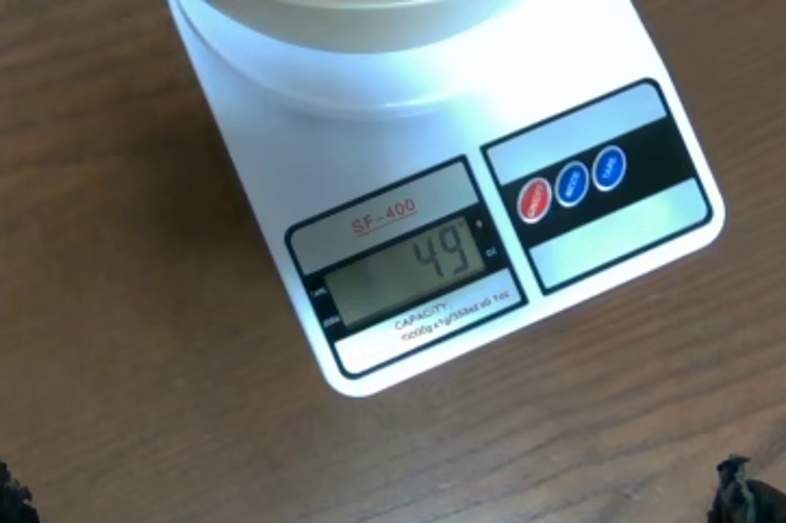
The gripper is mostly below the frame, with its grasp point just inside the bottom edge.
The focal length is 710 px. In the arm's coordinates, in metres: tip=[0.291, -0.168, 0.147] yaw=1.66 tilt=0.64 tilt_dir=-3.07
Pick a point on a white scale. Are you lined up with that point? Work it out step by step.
White scale: pixel (478, 181)
Where the gripper would land, going straight down: (365, 448)
Error right in the image ≈ 0.037 m
Error up in the image ≈ 0.091 m
Image right, in the arm's axes = (cos(yaw), sin(yaw)) = (cos(1.66), sin(1.66)) = (-0.089, 0.996)
Image up, in the arm's axes = (-sin(yaw), cos(yaw)) = (-0.996, -0.089)
Move = error right × image right + error up × image up = 0.037 × (-0.089, 0.996) + 0.091 × (-0.996, -0.089) = (-0.094, 0.029) m
Goal = tip + move = (0.291, -0.168) + (-0.094, 0.029) = (0.197, -0.139) m
Length of the move = √((-0.094)² + 0.029²) = 0.098 m
Lined up (within 0.02 m)? 0.098 ≥ 0.02, so no
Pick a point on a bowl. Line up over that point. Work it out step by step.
Bowl: pixel (376, 20)
Where the gripper would land, going straight down: (365, 448)
Error right in the image ≈ 0.001 m
Error up in the image ≈ 0.107 m
Image right, in the arm's axes = (cos(yaw), sin(yaw)) = (cos(1.66), sin(1.66)) = (-0.089, 0.996)
Image up, in the arm's axes = (-sin(yaw), cos(yaw)) = (-0.996, -0.089)
Move = error right × image right + error up × image up = 0.001 × (-0.089, 0.996) + 0.107 × (-0.996, -0.089) = (-0.107, -0.009) m
Goal = tip + move = (0.291, -0.168) + (-0.107, -0.009) = (0.184, -0.177) m
Length of the move = √((-0.107)² + (-0.009)²) = 0.107 m
Lined up to begin with (within 0.02 m)? 0.107 ≥ 0.02, so no
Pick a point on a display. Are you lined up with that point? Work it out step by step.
Display: pixel (435, 259)
Where the gripper would land, going straight down: (365, 448)
Error right in the image ≈ 0.023 m
Error up in the image ≈ 0.064 m
Image right, in the arm's axes = (cos(yaw), sin(yaw)) = (cos(1.66), sin(1.66)) = (-0.089, 0.996)
Image up, in the arm's axes = (-sin(yaw), cos(yaw)) = (-0.996, -0.089)
Move = error right × image right + error up × image up = 0.023 × (-0.089, 0.996) + 0.064 × (-0.996, -0.089) = (-0.066, 0.017) m
Goal = tip + move = (0.291, -0.168) + (-0.066, 0.017) = (0.225, -0.151) m
Length of the move = √((-0.066)² + 0.017²) = 0.068 m
Lined up (within 0.02 m)? 0.068 ≥ 0.02, so no
